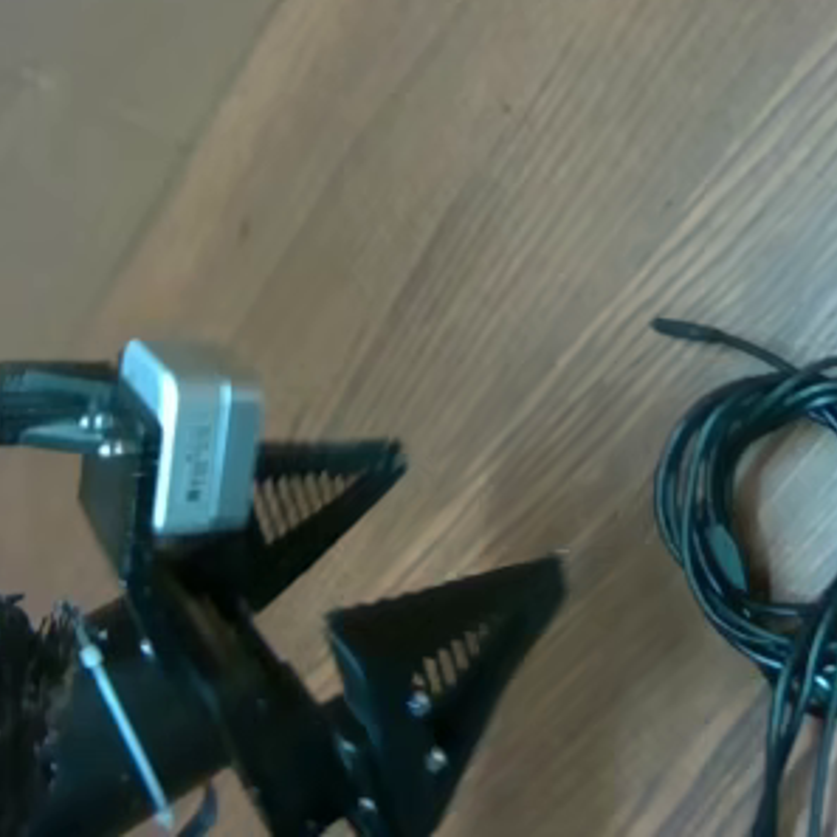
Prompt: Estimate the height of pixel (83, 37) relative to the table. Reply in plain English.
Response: Relative to the table, the height of pixel (83, 37) is 10.1 centimetres.

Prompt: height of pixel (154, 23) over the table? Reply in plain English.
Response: Pixel (154, 23) is 6.6 centimetres above the table.

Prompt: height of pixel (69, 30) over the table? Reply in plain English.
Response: Relative to the table, the height of pixel (69, 30) is 11.1 centimetres.

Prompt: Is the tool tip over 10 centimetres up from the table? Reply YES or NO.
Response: YES.

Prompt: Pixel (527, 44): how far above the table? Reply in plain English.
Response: Pixel (527, 44) is 0.0 centimetres above the table.

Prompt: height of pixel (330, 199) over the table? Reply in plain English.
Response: Measured up from the table, pixel (330, 199) is at 0.0 centimetres.

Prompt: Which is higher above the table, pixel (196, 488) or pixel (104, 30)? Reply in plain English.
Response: The one that's higher is pixel (196, 488).

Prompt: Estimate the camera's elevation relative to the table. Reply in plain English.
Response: The lens's height over the table is 35.4 centimetres.

